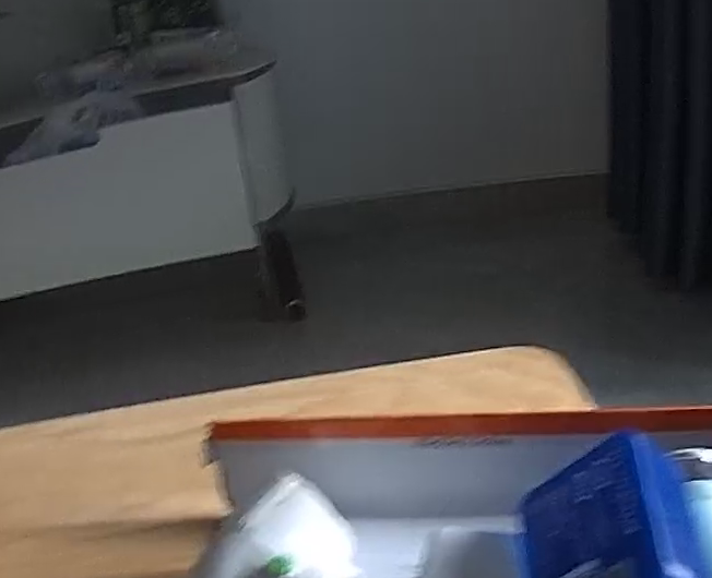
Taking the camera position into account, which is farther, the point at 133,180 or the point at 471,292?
the point at 471,292

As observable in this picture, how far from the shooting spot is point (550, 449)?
32.4cm

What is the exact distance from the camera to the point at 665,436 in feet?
1.039

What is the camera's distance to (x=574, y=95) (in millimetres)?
1621

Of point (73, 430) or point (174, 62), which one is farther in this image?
point (174, 62)

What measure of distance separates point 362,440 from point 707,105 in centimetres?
107.9

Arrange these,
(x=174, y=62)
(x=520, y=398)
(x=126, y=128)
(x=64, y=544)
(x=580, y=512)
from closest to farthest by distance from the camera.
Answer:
(x=580, y=512) < (x=64, y=544) < (x=520, y=398) < (x=126, y=128) < (x=174, y=62)

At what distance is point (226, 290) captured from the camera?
1.516 meters

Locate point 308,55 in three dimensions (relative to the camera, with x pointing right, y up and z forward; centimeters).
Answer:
(-8.9, 45.7, 154.2)

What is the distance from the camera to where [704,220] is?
1258 millimetres

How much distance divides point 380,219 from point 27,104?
0.734 metres

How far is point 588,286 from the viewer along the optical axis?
1396 mm

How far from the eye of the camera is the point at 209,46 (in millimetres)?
1271

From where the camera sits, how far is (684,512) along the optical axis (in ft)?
0.810

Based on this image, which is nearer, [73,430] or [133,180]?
[73,430]

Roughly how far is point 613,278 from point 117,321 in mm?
897

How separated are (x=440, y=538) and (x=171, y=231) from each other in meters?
0.970

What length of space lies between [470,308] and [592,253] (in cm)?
31.7

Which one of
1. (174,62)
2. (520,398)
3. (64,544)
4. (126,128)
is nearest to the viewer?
(64,544)

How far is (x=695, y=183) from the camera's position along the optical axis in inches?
49.10

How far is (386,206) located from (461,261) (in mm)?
231

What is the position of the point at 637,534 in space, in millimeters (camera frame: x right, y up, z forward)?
(88, -74, 235)

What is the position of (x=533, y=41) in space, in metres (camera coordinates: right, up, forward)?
(0.350, 0.503, 1.564)
